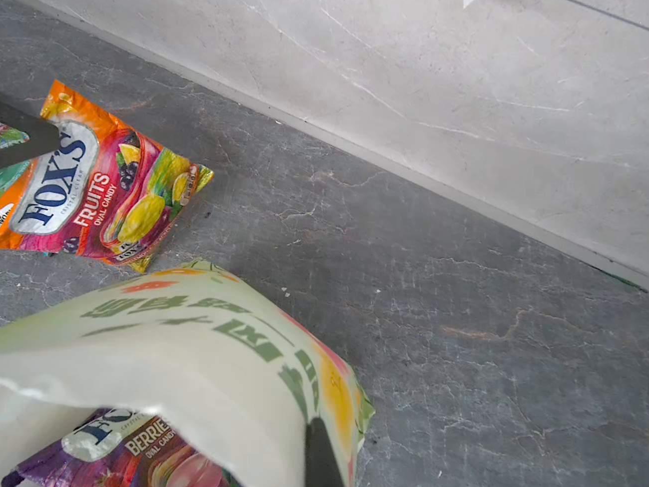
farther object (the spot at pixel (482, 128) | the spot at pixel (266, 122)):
spot at pixel (266, 122)
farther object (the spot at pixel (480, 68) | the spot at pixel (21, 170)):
spot at pixel (480, 68)
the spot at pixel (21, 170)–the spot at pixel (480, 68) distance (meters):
0.41
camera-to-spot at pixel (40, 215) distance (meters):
0.24
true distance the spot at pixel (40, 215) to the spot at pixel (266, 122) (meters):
0.30
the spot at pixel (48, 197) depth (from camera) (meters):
0.24
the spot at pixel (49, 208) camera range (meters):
0.24
